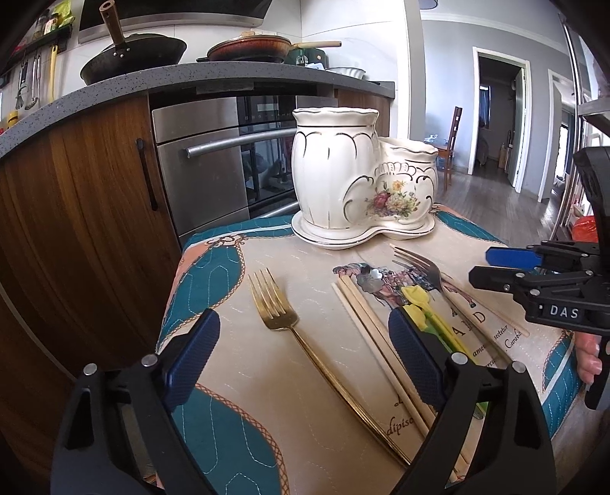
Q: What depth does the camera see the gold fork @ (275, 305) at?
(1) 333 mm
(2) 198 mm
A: (2)
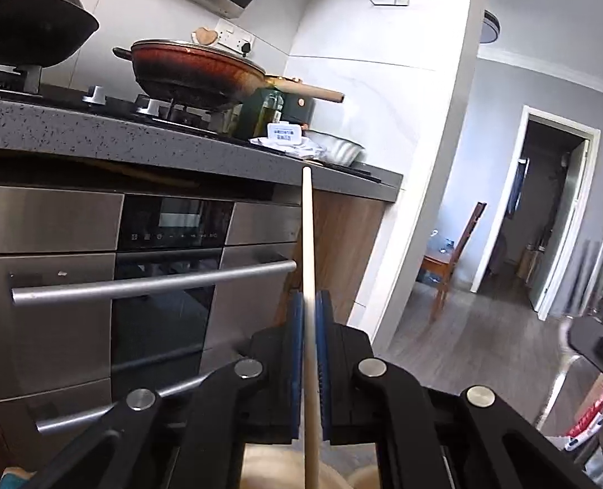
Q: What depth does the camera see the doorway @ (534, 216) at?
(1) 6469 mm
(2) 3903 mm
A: (2)
